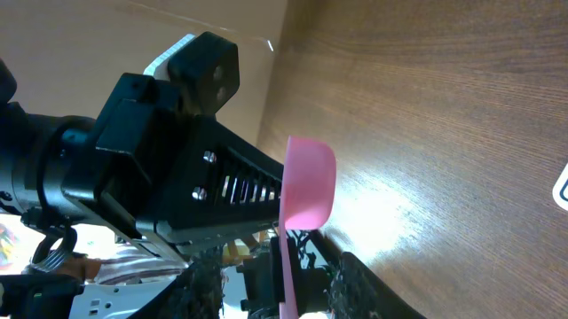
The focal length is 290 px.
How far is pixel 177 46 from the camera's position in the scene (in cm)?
18.3

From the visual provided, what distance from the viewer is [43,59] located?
0.662 meters

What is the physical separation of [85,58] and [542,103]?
849 millimetres

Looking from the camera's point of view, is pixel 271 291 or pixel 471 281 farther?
pixel 271 291

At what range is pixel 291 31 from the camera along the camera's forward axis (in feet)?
2.478

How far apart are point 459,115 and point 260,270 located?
0.981 feet

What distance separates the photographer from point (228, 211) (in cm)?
13.7

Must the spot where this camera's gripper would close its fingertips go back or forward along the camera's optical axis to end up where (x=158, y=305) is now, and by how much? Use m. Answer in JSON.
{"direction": "back", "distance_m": 0.035}

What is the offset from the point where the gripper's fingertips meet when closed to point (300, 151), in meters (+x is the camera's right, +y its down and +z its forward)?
(0.009, -0.038, 0.033)

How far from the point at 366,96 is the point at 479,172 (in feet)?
0.691

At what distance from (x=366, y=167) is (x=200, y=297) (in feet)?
1.288

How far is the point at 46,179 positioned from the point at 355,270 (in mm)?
142

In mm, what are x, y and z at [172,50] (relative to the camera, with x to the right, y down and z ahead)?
(-68, -68, 180)

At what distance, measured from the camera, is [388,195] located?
0.391m

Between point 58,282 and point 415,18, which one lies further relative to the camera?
point 415,18

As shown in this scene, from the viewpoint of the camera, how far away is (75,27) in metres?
0.662

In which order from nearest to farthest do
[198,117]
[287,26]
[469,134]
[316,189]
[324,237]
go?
1. [316,189]
2. [198,117]
3. [469,134]
4. [324,237]
5. [287,26]

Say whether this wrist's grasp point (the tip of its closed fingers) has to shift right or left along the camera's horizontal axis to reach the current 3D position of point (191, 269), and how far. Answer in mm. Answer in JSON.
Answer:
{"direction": "left", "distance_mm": 24}

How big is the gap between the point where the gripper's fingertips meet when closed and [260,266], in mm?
304

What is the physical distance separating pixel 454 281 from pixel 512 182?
0.117 meters

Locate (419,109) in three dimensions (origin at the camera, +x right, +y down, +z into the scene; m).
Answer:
(0.172, -0.062, 0.357)

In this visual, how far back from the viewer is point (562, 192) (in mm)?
213

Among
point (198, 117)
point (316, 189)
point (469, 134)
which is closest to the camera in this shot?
point (316, 189)

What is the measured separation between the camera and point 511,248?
252 mm

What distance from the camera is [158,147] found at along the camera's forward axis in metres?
0.132

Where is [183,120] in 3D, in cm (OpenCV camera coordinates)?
(-4.9, -1.9, 14.2)

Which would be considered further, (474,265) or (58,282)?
(58,282)
